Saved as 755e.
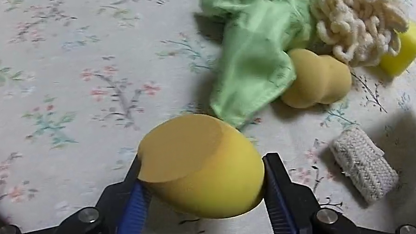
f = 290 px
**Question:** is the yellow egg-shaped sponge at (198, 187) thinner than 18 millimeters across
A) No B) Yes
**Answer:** A

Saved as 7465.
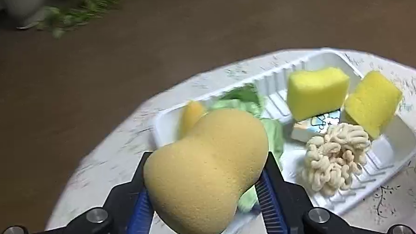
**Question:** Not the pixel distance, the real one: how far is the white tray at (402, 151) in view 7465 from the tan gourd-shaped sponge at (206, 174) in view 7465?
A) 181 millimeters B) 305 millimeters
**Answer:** B

